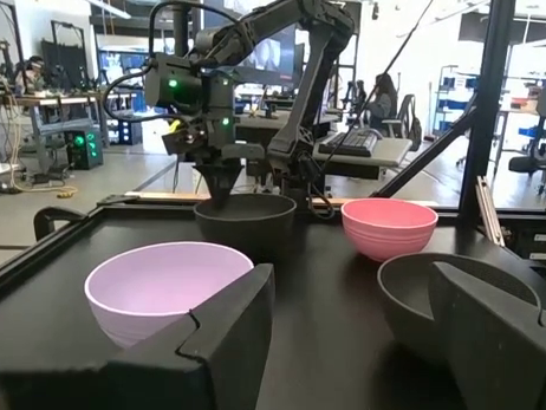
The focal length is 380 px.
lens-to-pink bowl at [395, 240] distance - 544mm
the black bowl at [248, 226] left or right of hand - Left
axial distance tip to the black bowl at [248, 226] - 396mm
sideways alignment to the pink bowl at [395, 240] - 98mm to the right
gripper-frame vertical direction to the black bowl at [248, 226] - Down
